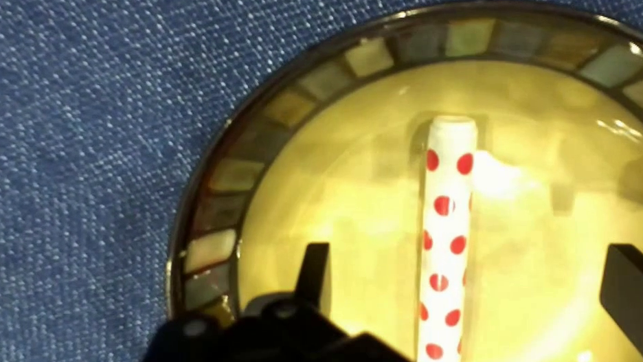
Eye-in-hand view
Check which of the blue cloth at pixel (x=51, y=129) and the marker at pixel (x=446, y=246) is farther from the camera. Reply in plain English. The blue cloth is the more distant one.
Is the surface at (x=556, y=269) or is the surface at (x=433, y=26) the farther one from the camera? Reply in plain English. That would be the surface at (x=556, y=269).
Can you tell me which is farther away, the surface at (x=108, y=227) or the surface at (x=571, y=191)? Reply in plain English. The surface at (x=108, y=227), I'd say.
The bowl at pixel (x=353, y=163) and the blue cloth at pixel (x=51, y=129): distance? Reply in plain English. ~12.6 cm
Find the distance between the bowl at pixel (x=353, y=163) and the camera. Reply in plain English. It's 18.6 cm away.
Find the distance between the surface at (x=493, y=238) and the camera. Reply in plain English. 19.3 cm or so.
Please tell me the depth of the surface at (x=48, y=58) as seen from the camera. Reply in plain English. 20.9 cm.
